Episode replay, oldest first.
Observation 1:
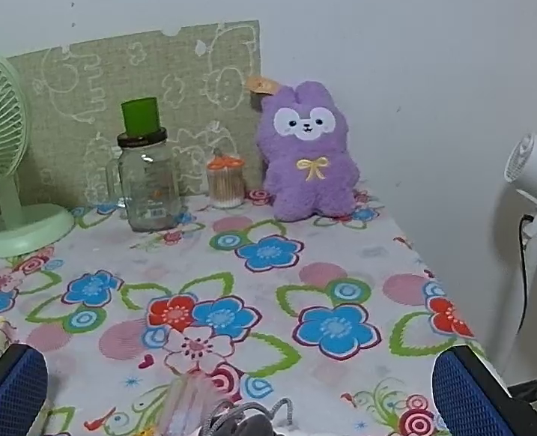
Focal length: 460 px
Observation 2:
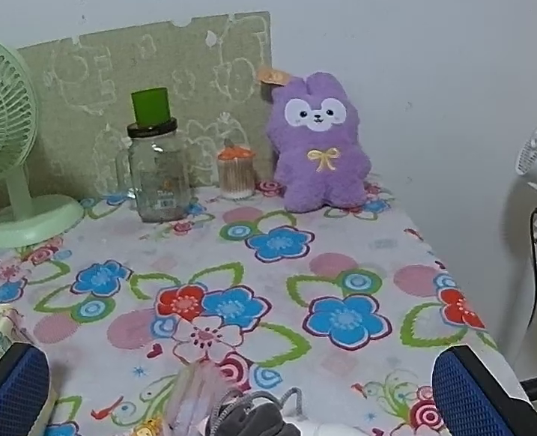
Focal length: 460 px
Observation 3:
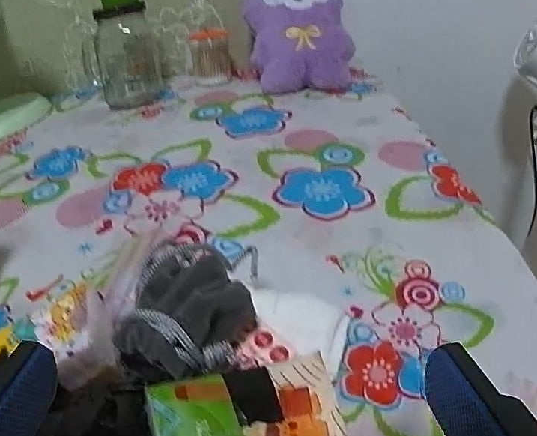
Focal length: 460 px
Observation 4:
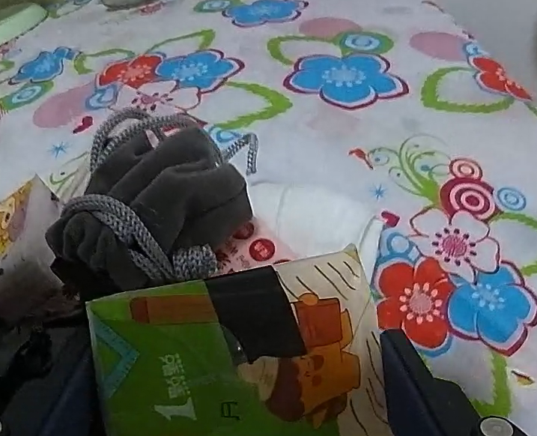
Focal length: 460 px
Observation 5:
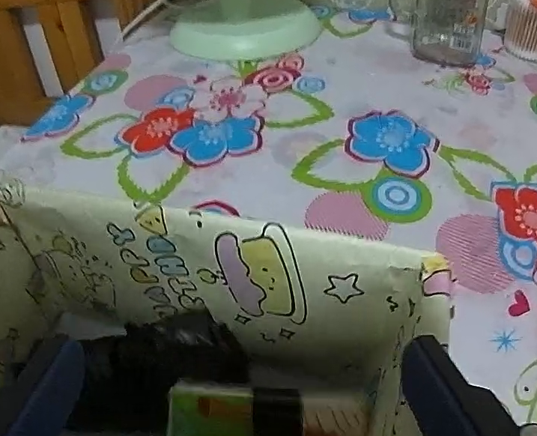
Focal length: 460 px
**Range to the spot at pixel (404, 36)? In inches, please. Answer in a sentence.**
It's roughly 19.7 in from the lens.

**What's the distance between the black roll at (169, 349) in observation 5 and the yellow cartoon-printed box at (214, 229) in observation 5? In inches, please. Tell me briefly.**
approx 2.3 in

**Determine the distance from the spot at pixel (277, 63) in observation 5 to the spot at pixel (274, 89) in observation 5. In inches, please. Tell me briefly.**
Just about 2.0 in.

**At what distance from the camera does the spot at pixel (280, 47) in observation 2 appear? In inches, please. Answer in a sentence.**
It's roughly 27.9 in from the lens.

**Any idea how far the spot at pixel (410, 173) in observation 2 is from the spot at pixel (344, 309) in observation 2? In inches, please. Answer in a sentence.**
That's roughly 17.5 in.

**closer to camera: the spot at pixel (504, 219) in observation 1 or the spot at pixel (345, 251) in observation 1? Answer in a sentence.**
The closer one is the spot at pixel (345, 251) in observation 1.

